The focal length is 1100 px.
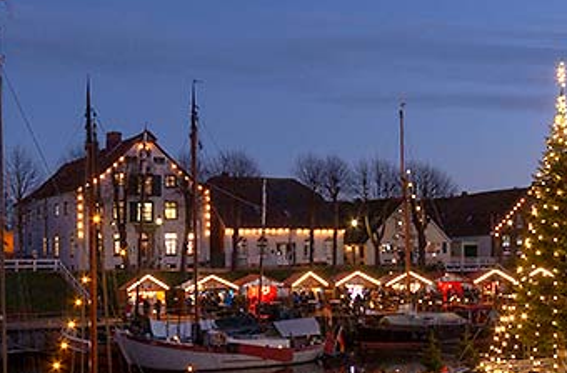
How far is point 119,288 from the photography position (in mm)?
63867

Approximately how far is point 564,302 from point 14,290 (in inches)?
1358

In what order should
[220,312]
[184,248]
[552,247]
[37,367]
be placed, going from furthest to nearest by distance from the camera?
1. [184,248]
2. [220,312]
3. [37,367]
4. [552,247]

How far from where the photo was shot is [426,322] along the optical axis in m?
58.8

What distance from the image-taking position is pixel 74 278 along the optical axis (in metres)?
61.8

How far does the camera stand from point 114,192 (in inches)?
2909

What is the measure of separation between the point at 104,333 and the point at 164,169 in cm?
2944

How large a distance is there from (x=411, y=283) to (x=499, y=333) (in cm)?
2256

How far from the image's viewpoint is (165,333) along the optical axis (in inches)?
2005

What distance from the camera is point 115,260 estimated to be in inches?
2986

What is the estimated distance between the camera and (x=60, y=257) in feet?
252

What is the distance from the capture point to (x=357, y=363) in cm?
5157

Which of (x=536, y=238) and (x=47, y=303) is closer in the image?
(x=536, y=238)

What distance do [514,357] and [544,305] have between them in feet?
13.7

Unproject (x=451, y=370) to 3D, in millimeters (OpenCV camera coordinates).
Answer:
(6622, 7280, 43212)

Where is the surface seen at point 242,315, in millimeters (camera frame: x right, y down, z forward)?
(-2046, 6481, 54790)

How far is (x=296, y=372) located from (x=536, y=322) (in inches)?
552

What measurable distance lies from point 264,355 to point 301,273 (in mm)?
22712

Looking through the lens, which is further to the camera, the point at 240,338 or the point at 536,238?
the point at 240,338

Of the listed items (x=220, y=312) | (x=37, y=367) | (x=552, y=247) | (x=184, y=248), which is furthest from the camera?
(x=184, y=248)

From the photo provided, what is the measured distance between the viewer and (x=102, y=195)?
75288 mm

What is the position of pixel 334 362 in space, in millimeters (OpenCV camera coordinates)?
(2420, 8357, 51857)
